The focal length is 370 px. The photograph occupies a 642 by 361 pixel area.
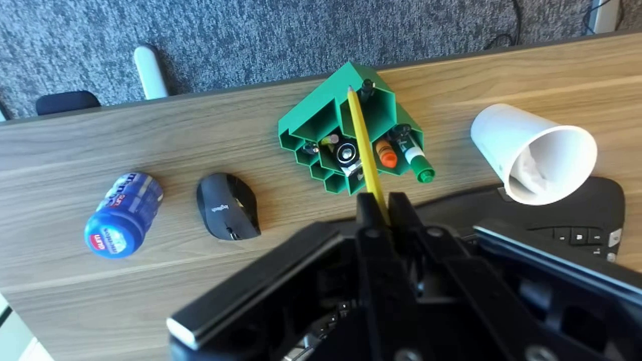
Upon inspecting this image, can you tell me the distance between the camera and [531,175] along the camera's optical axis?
0.37 meters

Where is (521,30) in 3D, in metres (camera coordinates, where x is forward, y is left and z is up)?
(1.172, -0.642, 0.478)

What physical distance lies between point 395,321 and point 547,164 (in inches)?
15.54

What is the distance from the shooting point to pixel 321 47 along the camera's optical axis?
1.13 m

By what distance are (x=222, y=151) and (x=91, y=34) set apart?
2.920 feet

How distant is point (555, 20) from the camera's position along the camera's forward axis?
1.17 m

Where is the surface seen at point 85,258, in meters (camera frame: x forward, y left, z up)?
(0.506, 0.323, -0.108)

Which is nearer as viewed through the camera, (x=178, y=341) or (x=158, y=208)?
(x=178, y=341)

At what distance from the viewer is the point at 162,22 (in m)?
1.05

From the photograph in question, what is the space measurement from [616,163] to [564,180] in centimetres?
18.8

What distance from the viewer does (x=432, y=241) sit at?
12.4cm

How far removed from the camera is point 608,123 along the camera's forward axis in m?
0.47

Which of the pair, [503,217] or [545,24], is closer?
[503,217]

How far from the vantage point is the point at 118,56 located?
42.57 inches

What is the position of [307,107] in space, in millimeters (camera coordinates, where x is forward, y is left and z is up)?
(389, 13, 78)

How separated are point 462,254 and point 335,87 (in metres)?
0.28

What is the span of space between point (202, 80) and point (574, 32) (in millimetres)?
1201

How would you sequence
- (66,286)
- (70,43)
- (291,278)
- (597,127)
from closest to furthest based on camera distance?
(291,278)
(597,127)
(66,286)
(70,43)

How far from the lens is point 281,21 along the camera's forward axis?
107.6cm

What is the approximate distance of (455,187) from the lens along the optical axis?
49.4cm

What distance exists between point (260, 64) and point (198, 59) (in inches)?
7.21

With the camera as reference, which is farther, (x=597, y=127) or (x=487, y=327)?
(x=597, y=127)

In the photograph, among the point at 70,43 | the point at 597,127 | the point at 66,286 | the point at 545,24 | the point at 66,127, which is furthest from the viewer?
the point at 545,24
